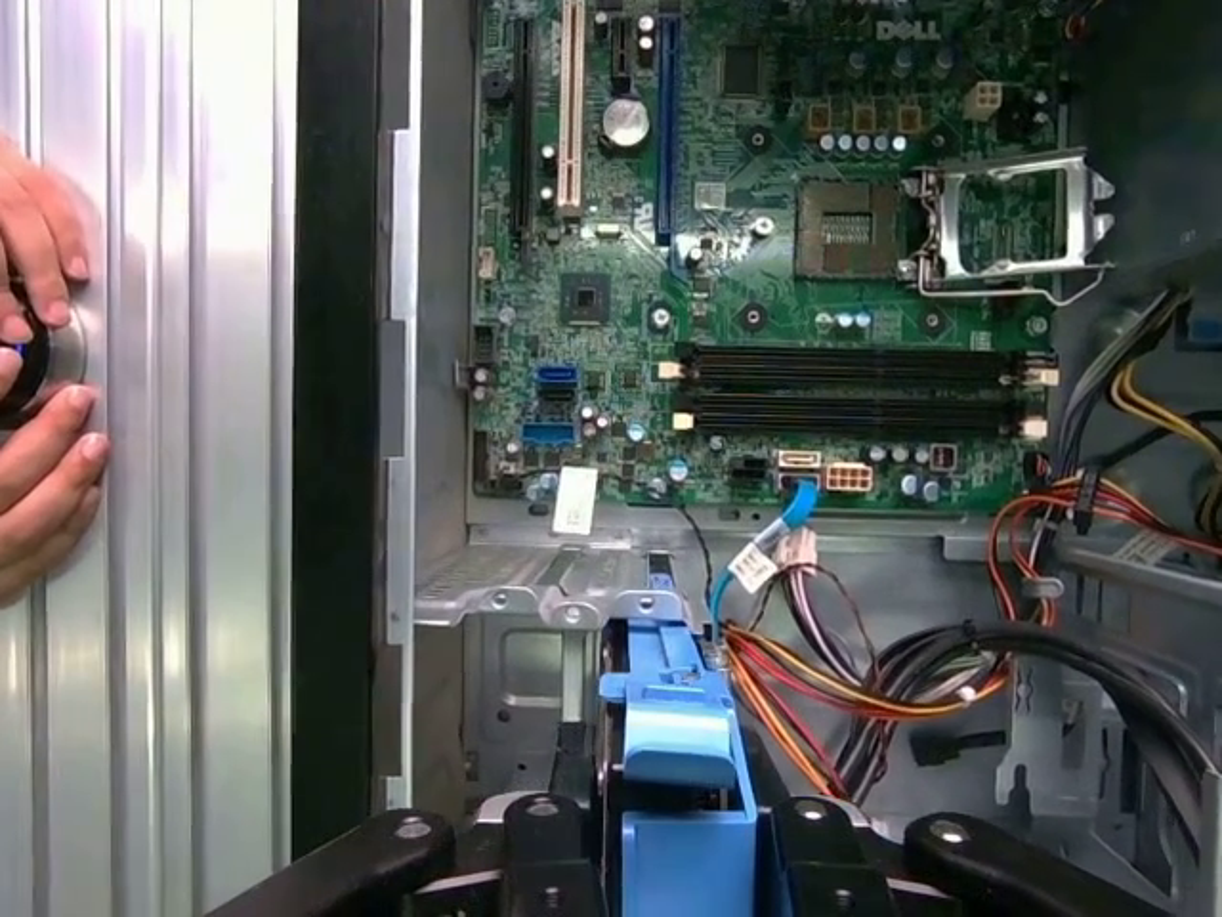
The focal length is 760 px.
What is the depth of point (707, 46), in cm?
32.0
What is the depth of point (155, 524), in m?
0.357
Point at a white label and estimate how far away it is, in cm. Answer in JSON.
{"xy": [579, 482], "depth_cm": 27.1}
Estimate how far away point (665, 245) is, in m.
0.323
